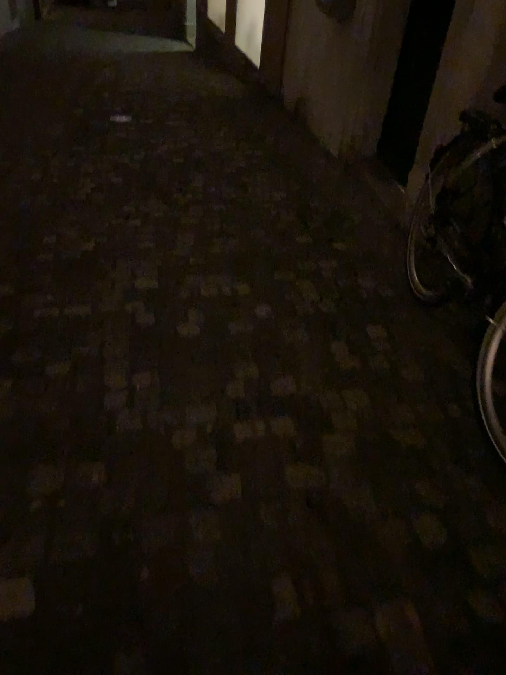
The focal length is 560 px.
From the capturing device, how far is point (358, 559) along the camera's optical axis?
132cm

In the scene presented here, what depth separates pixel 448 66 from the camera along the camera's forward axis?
242 centimetres

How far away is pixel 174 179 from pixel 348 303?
1.80 metres

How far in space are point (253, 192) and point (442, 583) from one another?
268 centimetres

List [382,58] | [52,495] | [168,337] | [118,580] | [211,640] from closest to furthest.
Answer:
[211,640] → [118,580] → [52,495] → [168,337] → [382,58]

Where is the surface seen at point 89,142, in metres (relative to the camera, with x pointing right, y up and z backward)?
(-1.26, 1.46, -4.32)

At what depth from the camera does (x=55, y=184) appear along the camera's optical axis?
349 centimetres

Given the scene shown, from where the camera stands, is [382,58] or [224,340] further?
[382,58]

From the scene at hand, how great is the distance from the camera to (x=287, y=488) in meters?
1.50

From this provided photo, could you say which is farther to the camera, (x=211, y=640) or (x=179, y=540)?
(x=179, y=540)

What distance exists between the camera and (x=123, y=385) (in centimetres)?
181

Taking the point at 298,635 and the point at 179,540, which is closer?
the point at 298,635

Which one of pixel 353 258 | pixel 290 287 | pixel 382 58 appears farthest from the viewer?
pixel 382 58

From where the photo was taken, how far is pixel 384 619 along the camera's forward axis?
119 cm

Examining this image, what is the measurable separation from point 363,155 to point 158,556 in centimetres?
338

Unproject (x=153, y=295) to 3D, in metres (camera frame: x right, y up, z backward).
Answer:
(-0.41, 0.14, -2.31)

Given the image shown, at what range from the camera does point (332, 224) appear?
3.13 metres

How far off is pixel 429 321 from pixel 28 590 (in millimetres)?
1717

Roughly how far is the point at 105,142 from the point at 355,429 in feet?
11.5

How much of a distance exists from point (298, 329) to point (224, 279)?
49cm

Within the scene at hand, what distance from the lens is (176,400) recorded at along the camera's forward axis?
177cm

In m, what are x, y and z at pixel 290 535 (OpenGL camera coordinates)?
(0.09, -0.51, -1.37)

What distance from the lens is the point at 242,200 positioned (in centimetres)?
336
